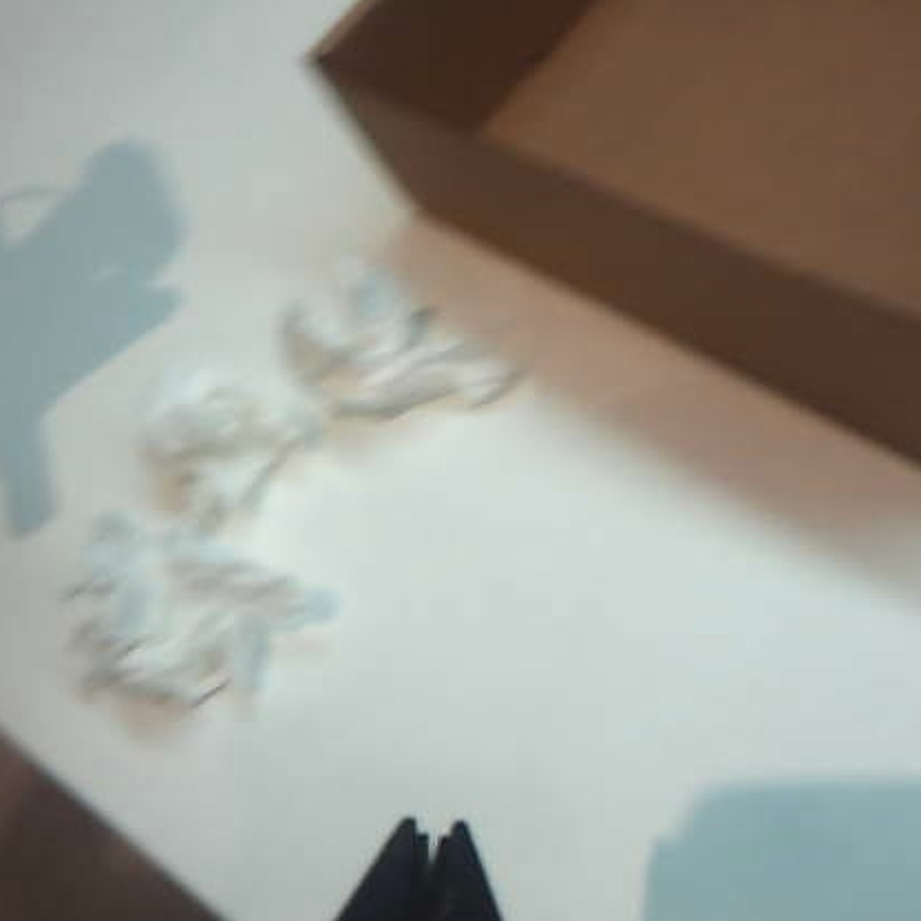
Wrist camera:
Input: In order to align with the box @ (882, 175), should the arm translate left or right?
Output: Right, as far as I can tell.
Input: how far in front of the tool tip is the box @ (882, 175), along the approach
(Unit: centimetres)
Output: Looks like 20.9 centimetres.
